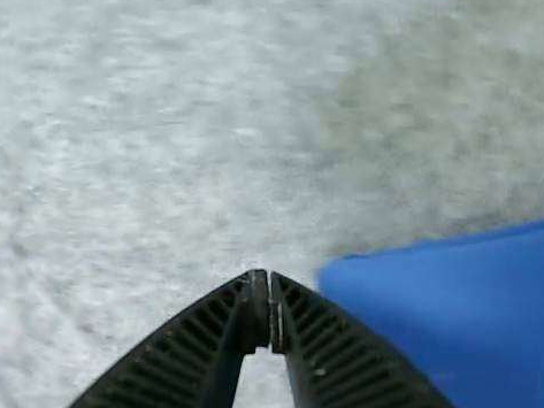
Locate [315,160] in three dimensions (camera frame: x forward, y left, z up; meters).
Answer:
(0.159, -0.013, 0.013)

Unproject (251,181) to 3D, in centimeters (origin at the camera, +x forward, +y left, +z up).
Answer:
(16.5, 0.7, 0.7)

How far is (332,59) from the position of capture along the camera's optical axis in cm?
15.0

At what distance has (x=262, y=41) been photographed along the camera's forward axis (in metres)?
0.152

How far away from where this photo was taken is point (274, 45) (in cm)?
15.2

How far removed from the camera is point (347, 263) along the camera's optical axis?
15.0 cm

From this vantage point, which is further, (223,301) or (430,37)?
(430,37)

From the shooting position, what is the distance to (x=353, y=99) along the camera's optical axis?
152mm

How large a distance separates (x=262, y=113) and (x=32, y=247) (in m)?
0.085

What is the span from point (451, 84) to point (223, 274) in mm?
91

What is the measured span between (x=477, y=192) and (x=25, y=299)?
145 mm

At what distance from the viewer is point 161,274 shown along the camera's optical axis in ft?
0.559

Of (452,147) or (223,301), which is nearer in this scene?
(223,301)

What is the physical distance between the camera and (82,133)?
6.37 inches

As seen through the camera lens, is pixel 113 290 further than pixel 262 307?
Yes

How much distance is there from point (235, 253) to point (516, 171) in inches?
3.52

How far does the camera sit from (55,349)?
174 mm
